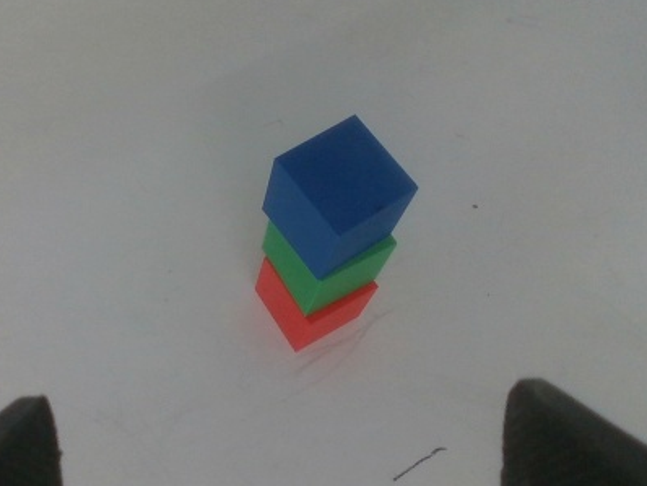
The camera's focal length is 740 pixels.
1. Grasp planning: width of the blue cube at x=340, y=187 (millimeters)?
~66 millimeters.
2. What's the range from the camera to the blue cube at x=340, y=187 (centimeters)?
~34 centimeters.
